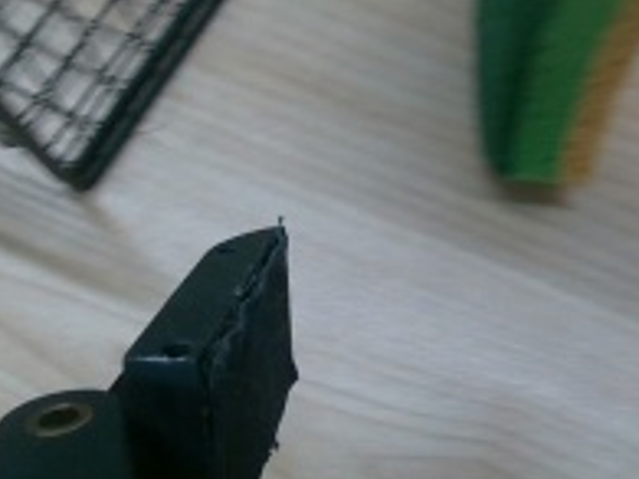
**What is the true 3D distance from point (122, 106) to point (142, 241)? Give it in cm.**
3.5cm

**Which has the larger depth value, the sponge located at (565, 21) or the basket located at (57, 21)?**
The basket

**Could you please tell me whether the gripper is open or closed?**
I can't tell for certain, because the gripper is only partly in view.

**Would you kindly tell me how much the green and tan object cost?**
I'm afraid the photo doesn't show what it cost, so I can't tell.

**Give the 3D distance separating the basket located at (57, 21) and the sponge located at (565, 21). Give it in cm.**
13.7cm

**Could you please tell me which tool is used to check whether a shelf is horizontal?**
A spirit level.

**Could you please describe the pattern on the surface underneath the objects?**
The surface is pale with a streaky, wood-grain pattern.

